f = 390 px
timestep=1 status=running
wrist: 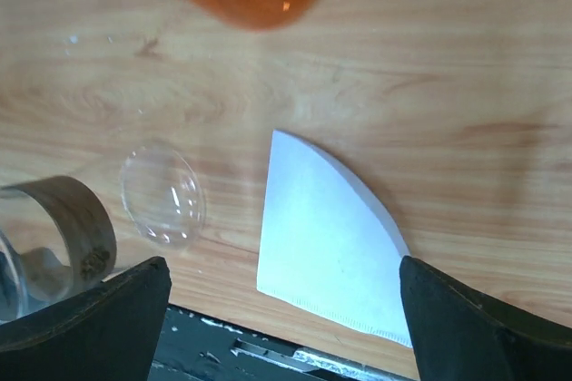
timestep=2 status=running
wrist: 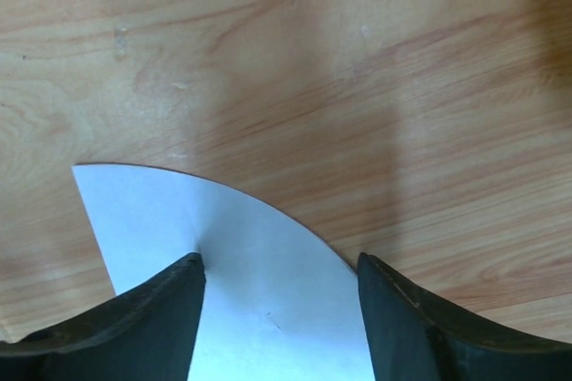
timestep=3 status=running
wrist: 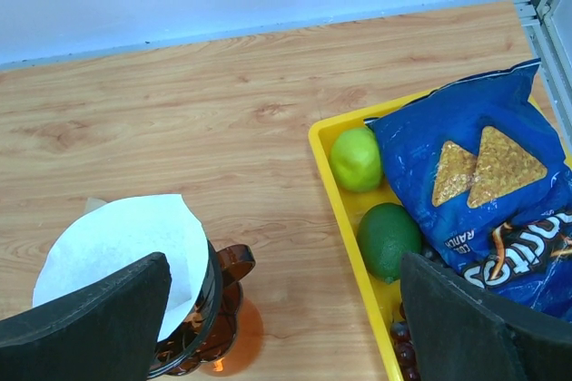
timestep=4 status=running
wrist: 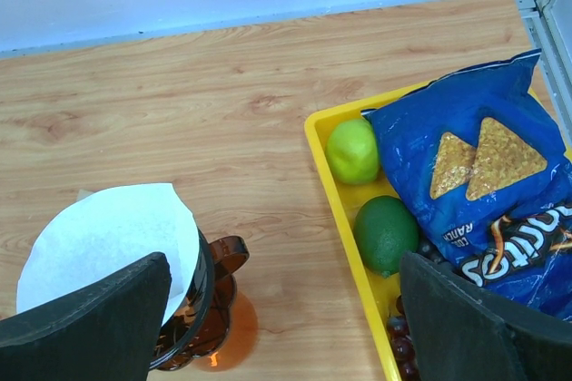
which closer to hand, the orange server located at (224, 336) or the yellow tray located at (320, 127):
orange server
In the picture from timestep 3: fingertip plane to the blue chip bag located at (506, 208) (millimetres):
134
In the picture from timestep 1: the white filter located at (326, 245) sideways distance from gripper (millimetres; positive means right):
32
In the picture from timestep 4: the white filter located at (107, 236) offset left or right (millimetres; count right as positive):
-95
